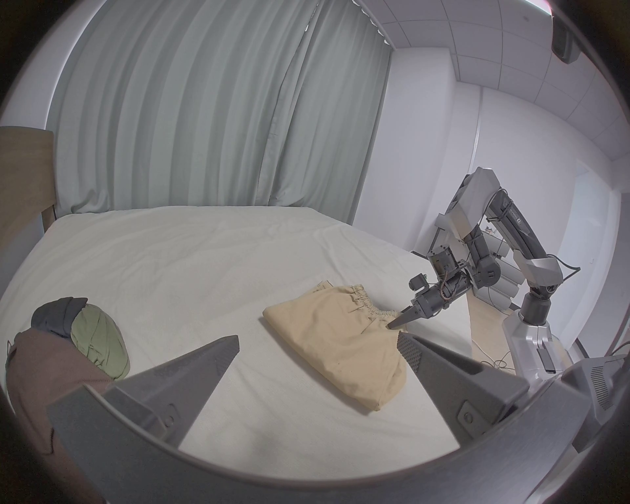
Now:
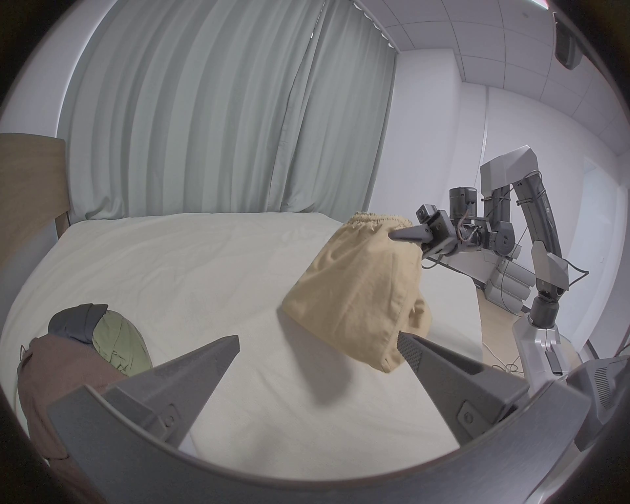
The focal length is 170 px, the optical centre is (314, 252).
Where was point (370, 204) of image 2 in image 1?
[360, 200]
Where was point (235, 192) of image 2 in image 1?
[223, 184]
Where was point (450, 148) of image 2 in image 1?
[442, 146]
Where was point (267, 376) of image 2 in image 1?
[246, 373]
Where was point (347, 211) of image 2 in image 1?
[337, 207]
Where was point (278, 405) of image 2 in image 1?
[257, 403]
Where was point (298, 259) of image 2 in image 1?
[283, 252]
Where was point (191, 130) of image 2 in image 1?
[179, 121]
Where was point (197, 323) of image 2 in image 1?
[175, 317]
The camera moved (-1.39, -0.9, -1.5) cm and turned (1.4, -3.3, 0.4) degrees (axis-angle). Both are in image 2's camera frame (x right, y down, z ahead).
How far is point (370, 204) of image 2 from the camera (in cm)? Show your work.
Match in image 1: (360, 200)
Lens distortion: small
With the camera's turn undone = (360, 200) rotated by (-1.4, 3.3, -0.4) degrees = (370, 203)
Disparity in y = 203 - 204 = -1 px, too small to triangulate
Estimated depth ≈ 215.2 cm
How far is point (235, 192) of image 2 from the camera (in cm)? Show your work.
Match in image 1: (223, 184)
Lens distortion: too large to triangulate
Estimated depth ≈ 110.6 cm
